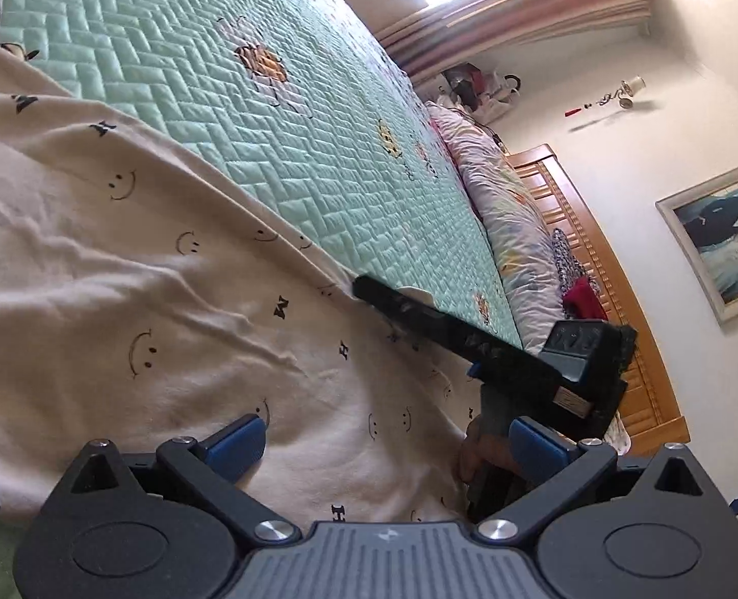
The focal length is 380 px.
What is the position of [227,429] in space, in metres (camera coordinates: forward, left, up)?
(0.116, 0.048, -0.043)

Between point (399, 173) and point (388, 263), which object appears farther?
point (399, 173)

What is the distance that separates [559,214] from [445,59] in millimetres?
1328

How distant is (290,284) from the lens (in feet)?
0.645

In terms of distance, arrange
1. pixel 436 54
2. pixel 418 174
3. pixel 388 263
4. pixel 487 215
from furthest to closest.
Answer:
1. pixel 436 54
2. pixel 487 215
3. pixel 418 174
4. pixel 388 263

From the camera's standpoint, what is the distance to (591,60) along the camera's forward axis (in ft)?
7.028

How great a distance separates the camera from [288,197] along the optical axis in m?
0.244

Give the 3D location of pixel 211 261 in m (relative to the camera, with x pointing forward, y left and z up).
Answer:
(0.153, 0.067, 0.017)

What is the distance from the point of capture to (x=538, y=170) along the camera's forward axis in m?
1.935

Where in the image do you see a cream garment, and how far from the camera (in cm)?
(127, 283), 11.3 cm

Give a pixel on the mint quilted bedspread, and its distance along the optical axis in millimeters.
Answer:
(290, 145), 278 millimeters

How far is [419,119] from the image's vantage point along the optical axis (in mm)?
1185

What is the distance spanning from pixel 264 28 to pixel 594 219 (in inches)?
72.60

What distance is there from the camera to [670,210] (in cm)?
153.2

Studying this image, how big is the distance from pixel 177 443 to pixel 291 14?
1.950 ft

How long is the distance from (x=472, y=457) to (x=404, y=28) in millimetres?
2574

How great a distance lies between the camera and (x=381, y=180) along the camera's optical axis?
1.521 ft

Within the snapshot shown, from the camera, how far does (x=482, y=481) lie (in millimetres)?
258

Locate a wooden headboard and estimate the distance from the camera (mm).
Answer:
(612, 293), 1470 mm

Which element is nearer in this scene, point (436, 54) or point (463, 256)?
point (463, 256)
